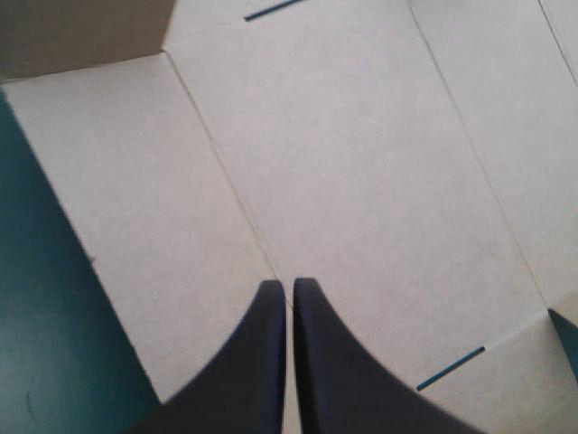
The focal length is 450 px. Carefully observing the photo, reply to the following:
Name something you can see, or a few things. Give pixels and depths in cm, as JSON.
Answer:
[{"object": "box", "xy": [362, 181], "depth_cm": 30.7}]

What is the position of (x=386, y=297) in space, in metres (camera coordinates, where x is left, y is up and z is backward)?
(-0.070, -0.072, -0.312)

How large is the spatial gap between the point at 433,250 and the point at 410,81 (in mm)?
121

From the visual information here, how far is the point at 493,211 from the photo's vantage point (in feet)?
1.086

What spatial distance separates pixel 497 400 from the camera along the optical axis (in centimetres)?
33.0

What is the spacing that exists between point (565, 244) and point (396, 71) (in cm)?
18.7

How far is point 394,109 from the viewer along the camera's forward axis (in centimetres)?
31.2

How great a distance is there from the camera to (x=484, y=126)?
1.073ft

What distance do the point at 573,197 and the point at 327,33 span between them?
0.226m

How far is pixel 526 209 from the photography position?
335 millimetres

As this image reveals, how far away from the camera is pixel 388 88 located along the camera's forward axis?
0.311m

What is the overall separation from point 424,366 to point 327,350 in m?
0.270

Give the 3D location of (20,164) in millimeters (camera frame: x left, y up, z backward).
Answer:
(155, 18, -264)

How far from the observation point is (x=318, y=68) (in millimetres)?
299

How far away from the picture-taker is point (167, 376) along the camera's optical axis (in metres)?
0.278
